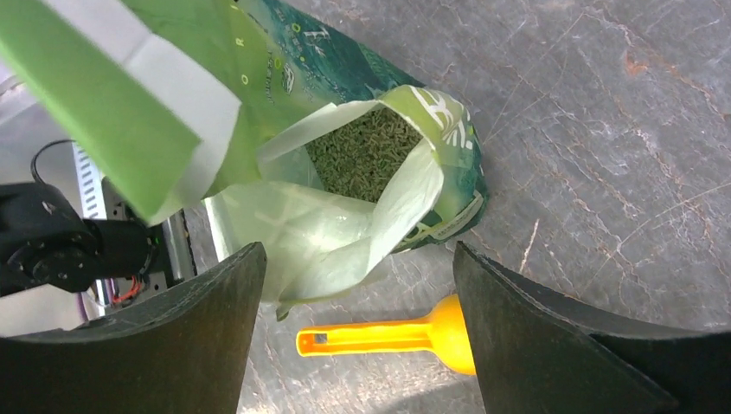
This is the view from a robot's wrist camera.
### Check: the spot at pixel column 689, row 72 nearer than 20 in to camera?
yes

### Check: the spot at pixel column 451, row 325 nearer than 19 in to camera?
yes

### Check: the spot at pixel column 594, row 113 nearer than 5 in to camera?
no

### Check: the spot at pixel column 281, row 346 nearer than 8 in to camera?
no

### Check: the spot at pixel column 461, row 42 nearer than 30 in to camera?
yes

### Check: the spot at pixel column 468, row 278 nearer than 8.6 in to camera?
yes

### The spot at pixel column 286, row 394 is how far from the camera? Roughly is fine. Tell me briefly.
Estimated at 14 in.

